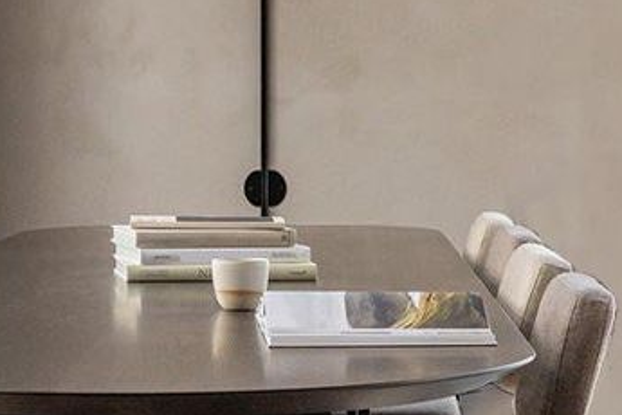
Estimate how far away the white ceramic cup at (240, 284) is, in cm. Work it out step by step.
Edges: (211, 279), (269, 279)
True size: about 8.6 cm
Apparent size = 269 - 211 = 58 px
Focal length: about 2030 px
Depth = focal length * true size / apparent size = 2030 * 8.6 / 58 = 301.0 cm
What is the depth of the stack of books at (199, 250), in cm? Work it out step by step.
Edges: (112, 248), (310, 249)
True size: about 36.7 cm
Apparent size = sqrt((310 - 112)^2 + (249 - 248)^2) = 198 px
Depth = focal length * true size / apparent size = 2030 * 36.7 / 198 = 376.3 cm
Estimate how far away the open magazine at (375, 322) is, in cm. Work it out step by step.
Edges: (257, 319), (488, 319)
True size: about 31.7 cm
Apparent size = 488 - 257 = 231 px
Depth = focal length * true size / apparent size = 2030 * 31.7 / 231 = 278.6 cm
